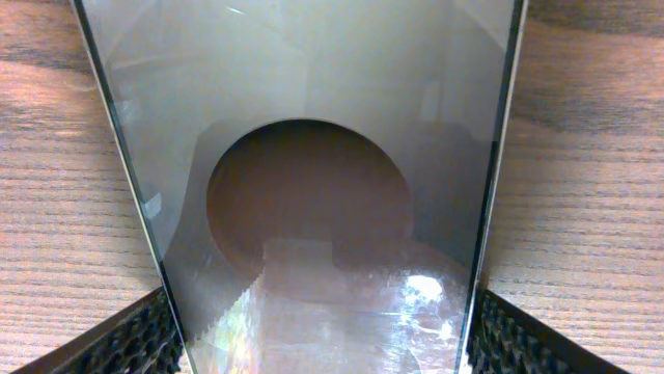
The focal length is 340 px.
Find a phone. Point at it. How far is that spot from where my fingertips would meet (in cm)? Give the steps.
Where the fingertips would meet: pixel (331, 307), depth: about 9.5 cm
Phone: pixel (307, 112), depth: about 7.0 cm
Forward = object depth - fingertip depth = 7.0 - 9.5 = -2.5 cm
Right of the fingertips: about -0.5 cm
Down from the fingertips: about -4.9 cm
Straight-line distance = sqrt(forward^2 + right^2 + down^2) = sqrt((-2.5)^2 + (-0.5)^2 + (-4.9)^2) = 5.5 cm
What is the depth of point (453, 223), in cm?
8.1
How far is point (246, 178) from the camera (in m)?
0.077
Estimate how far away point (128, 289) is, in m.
0.096
